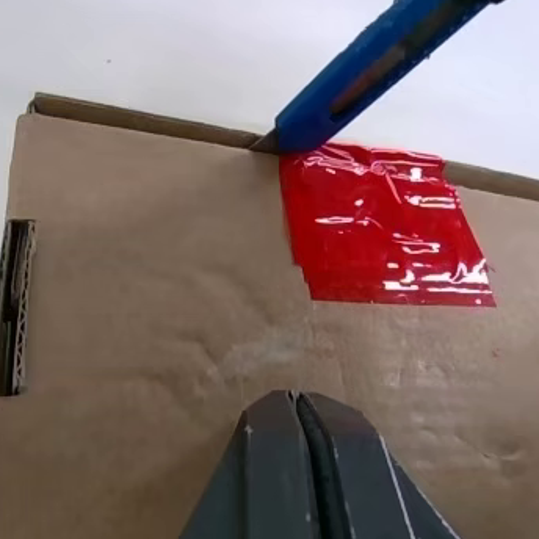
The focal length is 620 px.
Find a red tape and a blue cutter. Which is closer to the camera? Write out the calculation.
Red tape: pixel (381, 234), depth ≈ 13.2 cm
Blue cutter: pixel (426, 14), depth ≈ 10.6 cm
Depths: 10.6 < 13.2
Closer: blue cutter
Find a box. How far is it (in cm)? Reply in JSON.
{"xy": [154, 306], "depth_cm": 10.8}
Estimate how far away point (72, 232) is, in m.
0.11
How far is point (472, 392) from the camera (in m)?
0.12
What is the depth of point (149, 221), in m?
0.12
